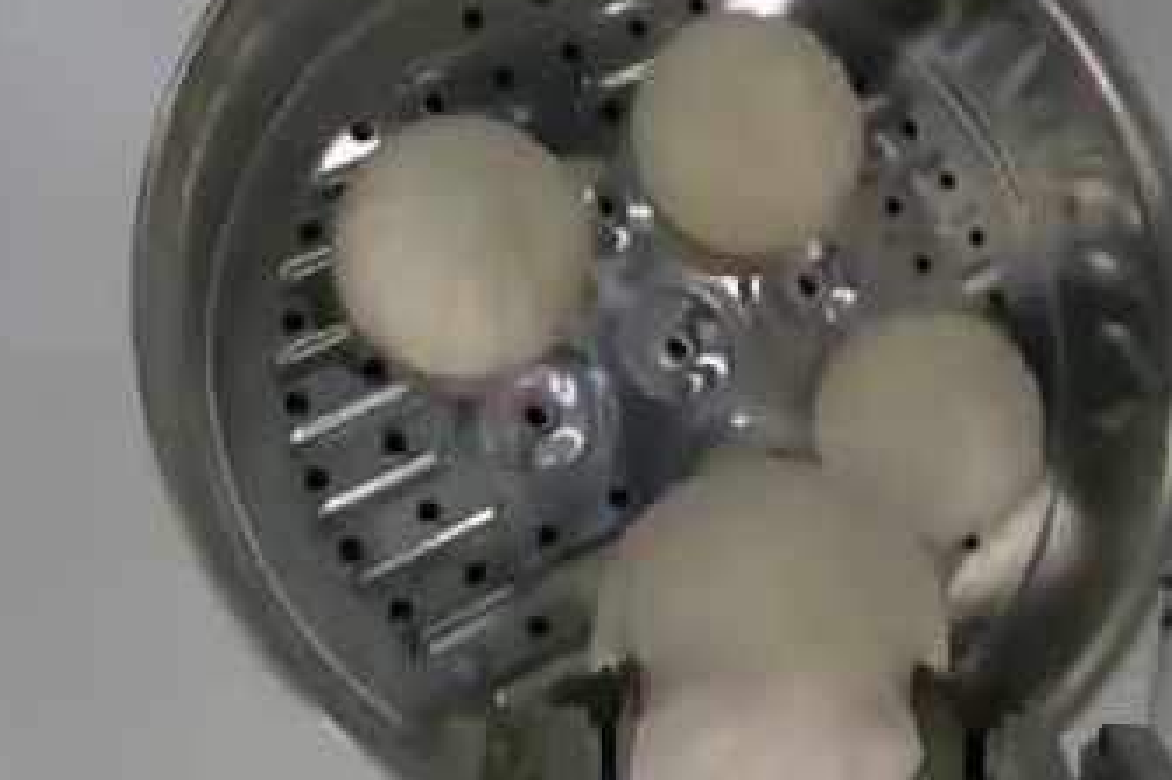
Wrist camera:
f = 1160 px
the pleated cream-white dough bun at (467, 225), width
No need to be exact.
From the image, the width of the pleated cream-white dough bun at (467, 225) is estimated at 3 inches.
